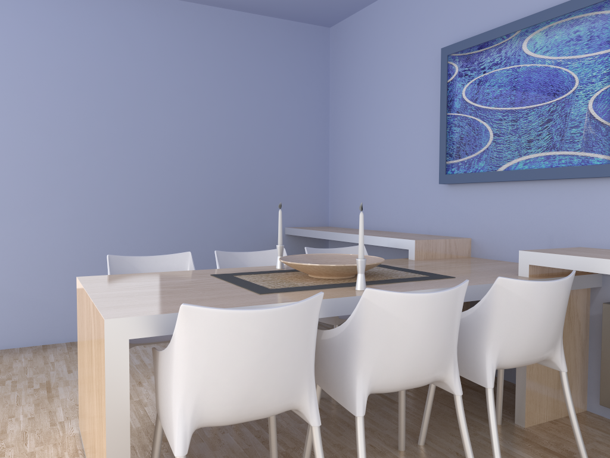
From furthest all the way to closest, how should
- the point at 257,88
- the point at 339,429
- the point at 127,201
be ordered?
the point at 257,88, the point at 127,201, the point at 339,429

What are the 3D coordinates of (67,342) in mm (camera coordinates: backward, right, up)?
(-4002, -1803, -860)

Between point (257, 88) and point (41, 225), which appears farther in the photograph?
point (257, 88)

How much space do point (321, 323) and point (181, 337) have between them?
10.9 feet

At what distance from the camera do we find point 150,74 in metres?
4.20

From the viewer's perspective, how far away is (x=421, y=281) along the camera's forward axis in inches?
91.5

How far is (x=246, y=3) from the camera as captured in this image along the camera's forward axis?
14.3 feet

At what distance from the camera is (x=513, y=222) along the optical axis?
311cm

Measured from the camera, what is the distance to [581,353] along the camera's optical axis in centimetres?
268

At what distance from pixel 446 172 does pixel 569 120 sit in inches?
36.3

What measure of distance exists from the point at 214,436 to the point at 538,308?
59.1 inches

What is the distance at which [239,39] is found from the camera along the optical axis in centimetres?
453

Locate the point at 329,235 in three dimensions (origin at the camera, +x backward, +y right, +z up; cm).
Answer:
(-410, 19, -5)

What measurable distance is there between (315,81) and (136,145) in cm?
174

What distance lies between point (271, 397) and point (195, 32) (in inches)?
142

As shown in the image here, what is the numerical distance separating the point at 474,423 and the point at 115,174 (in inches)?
122

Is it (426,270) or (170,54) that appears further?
(170,54)

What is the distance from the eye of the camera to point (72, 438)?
2.38m

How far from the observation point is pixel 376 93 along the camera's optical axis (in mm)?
4304

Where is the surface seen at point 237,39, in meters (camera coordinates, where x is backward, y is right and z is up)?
(-4.52, -0.57, 1.62)

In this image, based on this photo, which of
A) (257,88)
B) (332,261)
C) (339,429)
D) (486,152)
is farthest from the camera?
(257,88)

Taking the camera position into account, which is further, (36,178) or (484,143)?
(36,178)

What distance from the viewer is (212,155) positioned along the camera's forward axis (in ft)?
14.6
